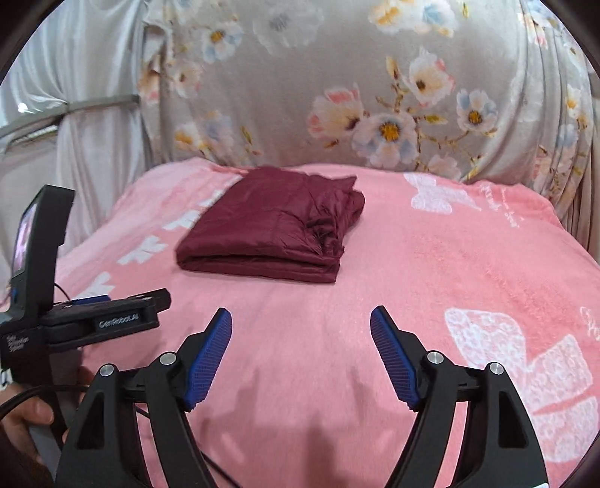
lens-to-grey floral cloth at (x=375, y=94) distance ... 21 inches
farther from camera (point (x=390, y=257) vs point (x=350, y=379)) ... point (x=390, y=257)
point (x=391, y=136) z-depth ... 24 inches
